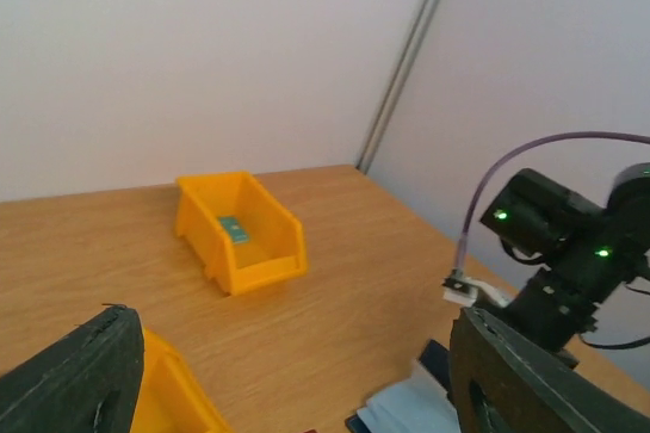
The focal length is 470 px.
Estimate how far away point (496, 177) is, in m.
0.84
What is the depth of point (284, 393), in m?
0.48
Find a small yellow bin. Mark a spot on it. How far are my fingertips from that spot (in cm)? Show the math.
Where the fingertips would meet: pixel (296, 333), depth ≈ 9.5 cm
Small yellow bin: pixel (258, 224), depth ≈ 67.9 cm
Forward = object depth − fingertip depth = 67.9 − 9.5 = 58.4 cm
Right of the fingertips ≈ -5.1 cm
Down from the fingertips ≈ 4.8 cm
Total distance = √(forward² + right² + down²) = √(58.4² + (-5.1)² + 4.8²) = 58.8 cm
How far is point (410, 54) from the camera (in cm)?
93.9
